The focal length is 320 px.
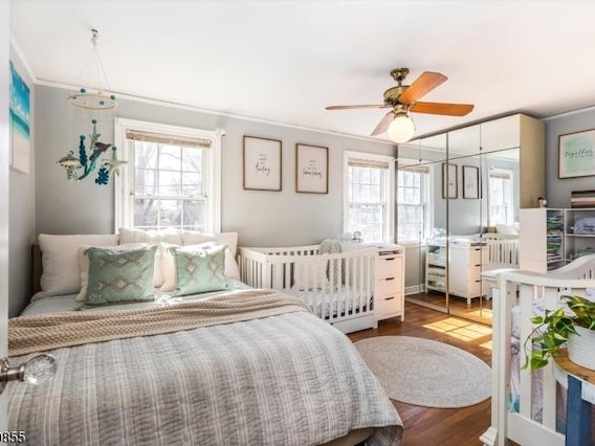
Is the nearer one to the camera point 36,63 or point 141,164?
point 36,63

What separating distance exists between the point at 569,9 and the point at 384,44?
96 cm

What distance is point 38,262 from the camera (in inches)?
99.0

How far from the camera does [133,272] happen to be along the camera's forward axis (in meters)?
2.24

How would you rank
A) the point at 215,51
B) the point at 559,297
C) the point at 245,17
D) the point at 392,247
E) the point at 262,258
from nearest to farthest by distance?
the point at 559,297
the point at 245,17
the point at 215,51
the point at 262,258
the point at 392,247

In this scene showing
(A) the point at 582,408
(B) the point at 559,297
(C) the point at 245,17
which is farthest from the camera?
(C) the point at 245,17

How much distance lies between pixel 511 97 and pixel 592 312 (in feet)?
8.42

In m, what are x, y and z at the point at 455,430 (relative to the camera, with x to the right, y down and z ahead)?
(0.89, 1.17, 1.81)

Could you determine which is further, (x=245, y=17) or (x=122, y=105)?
(x=122, y=105)

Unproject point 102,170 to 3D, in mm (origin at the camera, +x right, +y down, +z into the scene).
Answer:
(-1465, -398, 2464)

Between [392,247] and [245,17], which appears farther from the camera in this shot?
[392,247]

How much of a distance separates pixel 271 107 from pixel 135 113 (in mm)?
1275

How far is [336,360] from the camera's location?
157 centimetres

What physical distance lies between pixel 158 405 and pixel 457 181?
3894mm

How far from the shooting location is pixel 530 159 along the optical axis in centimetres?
342

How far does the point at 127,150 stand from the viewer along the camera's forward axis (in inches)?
119

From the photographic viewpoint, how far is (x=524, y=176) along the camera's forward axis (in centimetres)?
337

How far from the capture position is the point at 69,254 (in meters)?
2.44

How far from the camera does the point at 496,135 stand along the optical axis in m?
3.52

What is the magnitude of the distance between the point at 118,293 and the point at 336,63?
220 cm

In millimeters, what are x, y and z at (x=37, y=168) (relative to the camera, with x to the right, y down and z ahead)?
(-2119, -449, 2684)

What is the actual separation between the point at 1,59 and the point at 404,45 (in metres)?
2.09

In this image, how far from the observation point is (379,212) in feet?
15.2
